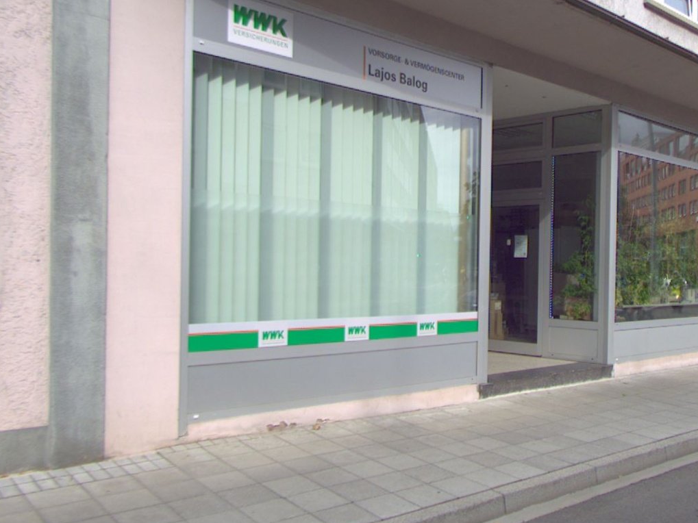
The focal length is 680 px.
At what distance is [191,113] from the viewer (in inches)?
204

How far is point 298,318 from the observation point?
5.72 meters

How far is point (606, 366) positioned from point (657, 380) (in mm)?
616

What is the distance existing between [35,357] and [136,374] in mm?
639

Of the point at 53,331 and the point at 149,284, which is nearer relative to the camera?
the point at 53,331

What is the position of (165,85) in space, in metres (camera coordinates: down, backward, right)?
(-1.21, -5.06, -1.29)

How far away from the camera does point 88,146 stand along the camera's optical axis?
4731 millimetres

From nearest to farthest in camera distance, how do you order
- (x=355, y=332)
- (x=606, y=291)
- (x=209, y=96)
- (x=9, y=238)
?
(x=9, y=238)
(x=209, y=96)
(x=355, y=332)
(x=606, y=291)

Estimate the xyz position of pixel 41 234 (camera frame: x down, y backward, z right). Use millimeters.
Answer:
(-166, -4671, -1977)

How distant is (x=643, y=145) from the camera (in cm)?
870

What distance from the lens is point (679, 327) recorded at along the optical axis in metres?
9.34

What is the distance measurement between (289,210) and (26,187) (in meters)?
1.97

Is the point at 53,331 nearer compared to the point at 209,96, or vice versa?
the point at 53,331

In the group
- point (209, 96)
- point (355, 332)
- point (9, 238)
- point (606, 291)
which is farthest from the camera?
point (606, 291)

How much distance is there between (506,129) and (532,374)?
4401mm

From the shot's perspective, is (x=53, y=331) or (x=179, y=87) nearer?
(x=53, y=331)

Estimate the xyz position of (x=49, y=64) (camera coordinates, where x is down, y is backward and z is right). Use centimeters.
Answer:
(-122, -467, -191)

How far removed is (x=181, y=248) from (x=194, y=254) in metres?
0.10

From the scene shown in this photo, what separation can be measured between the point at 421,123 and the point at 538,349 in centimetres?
396

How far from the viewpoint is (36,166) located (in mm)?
4658

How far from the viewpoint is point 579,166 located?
13.2m

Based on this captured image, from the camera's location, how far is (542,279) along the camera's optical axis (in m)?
9.07

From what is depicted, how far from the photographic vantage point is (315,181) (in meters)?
5.96
